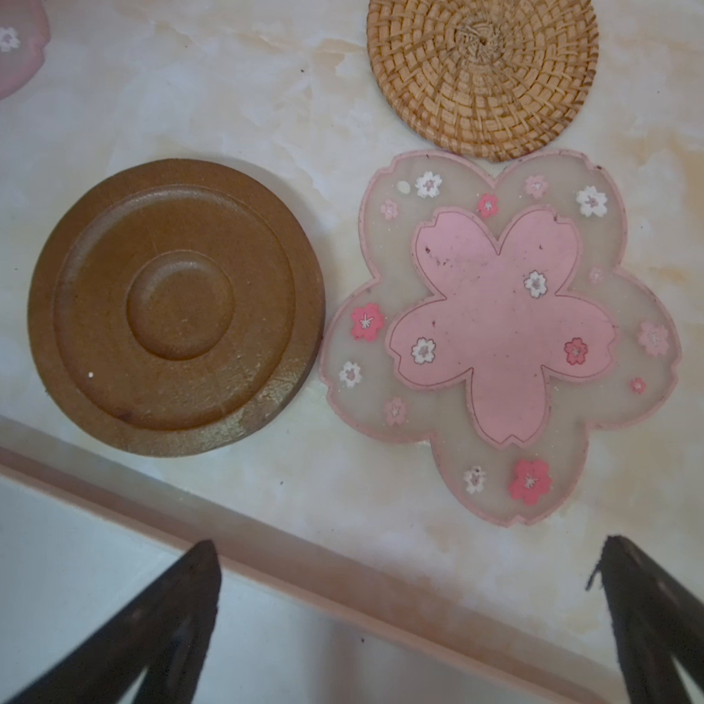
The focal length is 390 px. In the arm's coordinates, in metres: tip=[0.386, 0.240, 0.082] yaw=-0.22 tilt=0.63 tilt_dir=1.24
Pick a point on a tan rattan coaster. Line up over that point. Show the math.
Tan rattan coaster: at (484, 69)
Spot straight below the gripper: (395, 503)
Offset right in the image ≈ 0.038 m
Offset up in the image ≈ 0.180 m
Image right, in the arm's axes = (cos(yaw), sin(yaw)) = (cos(-0.22), sin(-0.22)) = (0.976, -0.218)
Image up, in the arm's axes = (-sin(yaw), cos(yaw)) = (0.218, 0.976)
Move = offset right · image right + offset up · image up = 0.038 · (0.976, -0.218) + 0.180 · (0.218, 0.976) = (0.076, 0.167) m
New position = tip + move = (0.386, 0.240) + (0.076, 0.167) = (0.462, 0.407) m
Distance to move = √(0.076² + 0.167²) = 0.183 m
Lined up before moving (within 0.02 m)? 0.183 ≥ 0.02, so no
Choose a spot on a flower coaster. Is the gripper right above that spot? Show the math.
Flower coaster: at (500, 345)
Spot straight below the gripper: (395, 503)
Offset right in the image ≈ 0.045 m
Offset up in the image ≈ 0.061 m
Image right, in the arm's axes = (cos(yaw), sin(yaw)) = (cos(-0.22), sin(-0.22)) = (0.976, -0.218)
Image up, in the arm's axes = (-sin(yaw), cos(yaw)) = (0.218, 0.976)
Move = offset right · image right + offset up · image up = 0.045 · (0.976, -0.218) + 0.061 · (0.218, 0.976) = (0.057, 0.050) m
New position = tip + move = (0.386, 0.240) + (0.057, 0.050) = (0.443, 0.290) m
Distance to move = √(0.057² + 0.050²) = 0.076 m
Lined up (within 0.02 m)? 0.076 ≥ 0.02, so no
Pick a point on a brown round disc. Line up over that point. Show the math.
Brown round disc: at (176, 289)
Spot straight below the gripper: (395, 503)
Offset right in the image ≈ -0.089 m
Offset up in the image ≈ 0.079 m
Image right, in the arm's axes = (cos(yaw), sin(yaw)) = (cos(-0.22), sin(-0.22)) = (0.976, -0.218)
Image up, in the arm's axes = (-sin(yaw), cos(yaw)) = (0.218, 0.976)
Move = offset right · image right + offset up · image up = -0.089 · (0.976, -0.218) + 0.079 · (0.218, 0.976) = (-0.070, 0.097) m
New position = tip + move = (0.386, 0.240) + (-0.070, 0.097) = (0.316, 0.337) m
Distance to move = √((-0.070)² + 0.097²) = 0.120 m
Lined up before moving (within 0.02 m)? 0.120 ≥ 0.02, so no
